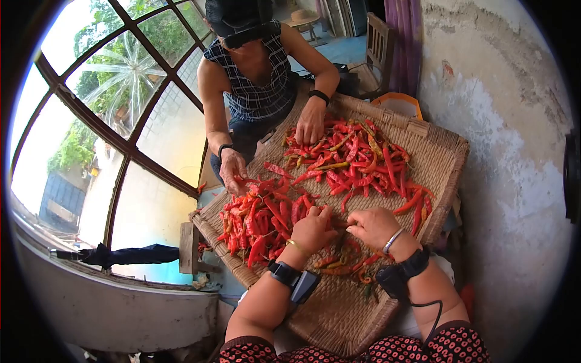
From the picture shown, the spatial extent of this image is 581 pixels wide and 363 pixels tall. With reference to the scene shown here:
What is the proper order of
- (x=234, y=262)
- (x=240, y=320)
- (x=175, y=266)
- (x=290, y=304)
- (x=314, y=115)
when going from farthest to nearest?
(x=175, y=266) > (x=314, y=115) > (x=234, y=262) > (x=290, y=304) > (x=240, y=320)

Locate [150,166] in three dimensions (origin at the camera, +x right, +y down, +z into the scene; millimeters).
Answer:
(-828, -58, 831)

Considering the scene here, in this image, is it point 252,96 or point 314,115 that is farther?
point 252,96

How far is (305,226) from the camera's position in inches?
15.19

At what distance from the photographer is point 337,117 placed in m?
0.567

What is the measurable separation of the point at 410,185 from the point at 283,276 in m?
0.378

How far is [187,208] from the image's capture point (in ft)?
3.443

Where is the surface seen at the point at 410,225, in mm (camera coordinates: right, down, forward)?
(296, 125, 399)

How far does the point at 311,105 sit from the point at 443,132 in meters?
0.374

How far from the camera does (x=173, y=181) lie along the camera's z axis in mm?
995

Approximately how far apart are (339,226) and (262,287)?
0.789 ft

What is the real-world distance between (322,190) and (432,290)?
1.225 feet

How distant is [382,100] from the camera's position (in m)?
0.695

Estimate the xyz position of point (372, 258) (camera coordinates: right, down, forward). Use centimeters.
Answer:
(18.6, 19.6, 38.5)

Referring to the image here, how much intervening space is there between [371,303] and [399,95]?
30.90 inches

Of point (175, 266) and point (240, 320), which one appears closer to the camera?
point (240, 320)

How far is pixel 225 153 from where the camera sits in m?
0.488

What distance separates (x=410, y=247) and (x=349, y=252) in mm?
184

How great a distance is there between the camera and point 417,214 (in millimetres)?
394

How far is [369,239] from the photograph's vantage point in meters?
0.287

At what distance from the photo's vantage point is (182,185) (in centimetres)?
106.1

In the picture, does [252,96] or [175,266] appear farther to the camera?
[175,266]

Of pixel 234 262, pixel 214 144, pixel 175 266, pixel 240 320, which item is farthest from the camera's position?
pixel 175 266
